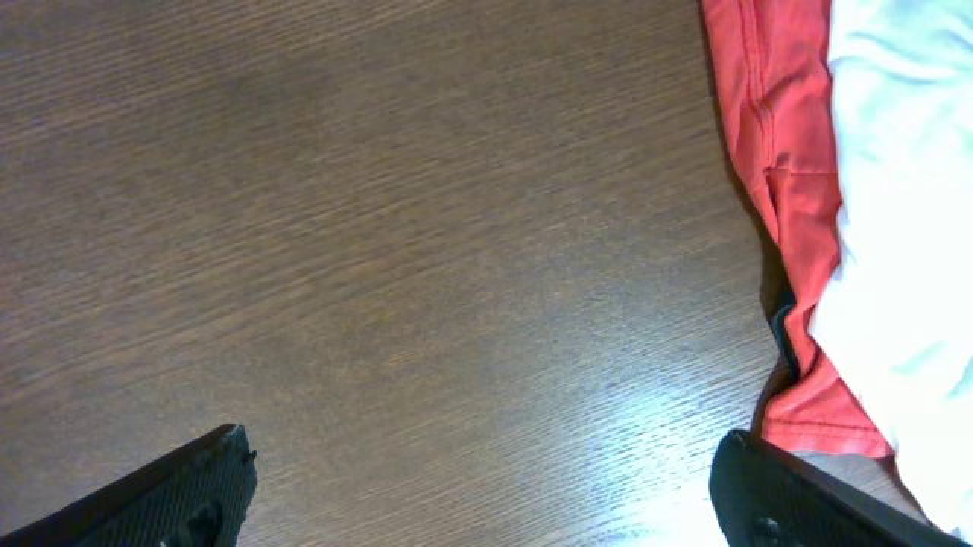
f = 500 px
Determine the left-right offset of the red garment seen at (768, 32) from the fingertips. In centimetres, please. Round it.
Looks like 13 cm right.
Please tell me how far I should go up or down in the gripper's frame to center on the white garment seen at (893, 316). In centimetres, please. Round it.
In the gripper's own frame, the vertical correction needed to align with the white garment seen at (893, 316) is 4 cm down.
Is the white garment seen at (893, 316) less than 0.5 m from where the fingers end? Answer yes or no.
Yes.
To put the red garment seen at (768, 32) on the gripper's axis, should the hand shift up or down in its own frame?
In the gripper's frame, the vertical direction toward the red garment seen at (768, 32) is up.
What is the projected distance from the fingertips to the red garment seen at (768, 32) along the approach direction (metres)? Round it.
The red garment seen at (768, 32) is 0.18 m ahead.
